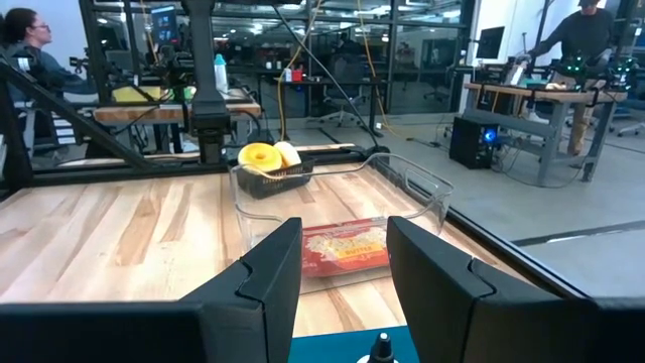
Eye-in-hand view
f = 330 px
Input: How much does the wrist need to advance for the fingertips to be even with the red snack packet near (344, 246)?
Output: Along where the gripper points, the separation between its tips and the red snack packet near (344, 246) is 26.0 cm.
